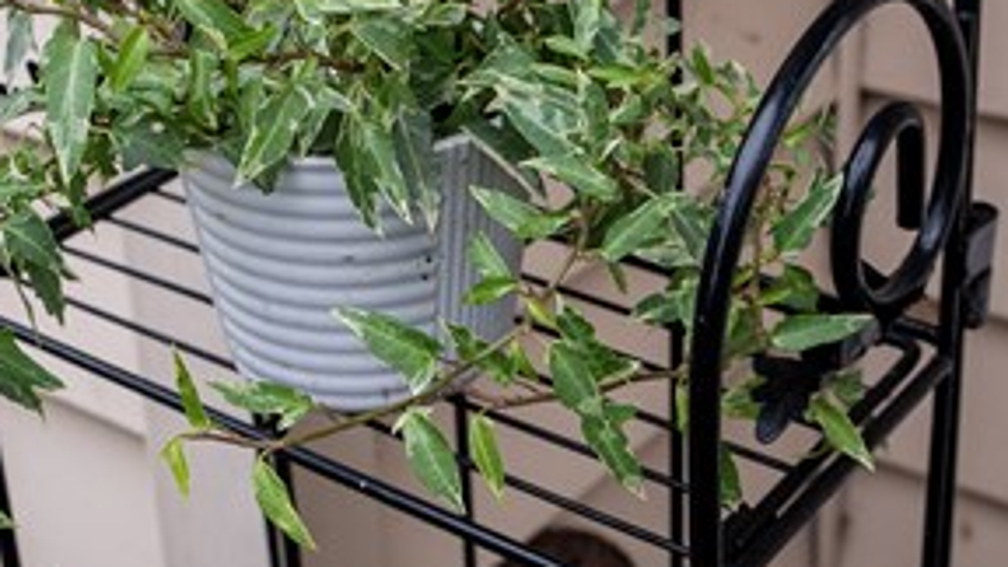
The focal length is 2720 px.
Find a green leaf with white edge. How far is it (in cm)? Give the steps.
Pixel: (68, 96)
Edge pixels: (68, 22), (68, 180)
Apparent size = 180 - 22 = 158 px
Real size ≈ 6.1 cm
Depth = focal length * real size / apparent size = 2720 * 6.1 / 158 = 105.0 cm
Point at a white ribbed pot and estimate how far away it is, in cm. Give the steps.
Pixel: (337, 271)
Edge pixels: (211, 278), (516, 257)
Apparent size = sqrt((516 - 211)^2 + (278 - 257)^2) = 306 px
Real size ≈ 12.5 cm
Depth = focal length * real size / apparent size = 2720 * 12.5 / 306 = 111.1 cm
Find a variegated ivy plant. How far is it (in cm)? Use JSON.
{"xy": [288, 54], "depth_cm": 106.7}
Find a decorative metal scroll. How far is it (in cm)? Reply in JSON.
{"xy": [852, 204], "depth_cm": 101.0}
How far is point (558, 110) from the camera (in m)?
1.023
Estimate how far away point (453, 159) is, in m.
1.093
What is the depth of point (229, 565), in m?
1.502
